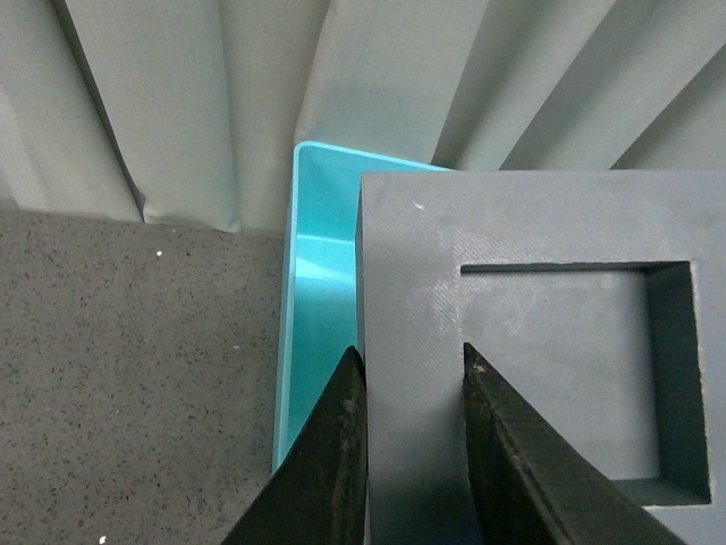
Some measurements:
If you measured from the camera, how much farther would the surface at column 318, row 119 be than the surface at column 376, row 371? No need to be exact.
9 inches
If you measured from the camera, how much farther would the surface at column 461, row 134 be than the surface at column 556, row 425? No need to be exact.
10 inches
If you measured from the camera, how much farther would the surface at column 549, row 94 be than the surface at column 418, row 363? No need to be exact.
9 inches
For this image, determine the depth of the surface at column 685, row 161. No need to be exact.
16 inches
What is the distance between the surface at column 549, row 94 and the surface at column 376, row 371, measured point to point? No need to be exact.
12 inches
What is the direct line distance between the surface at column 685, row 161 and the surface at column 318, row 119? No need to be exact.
13 inches
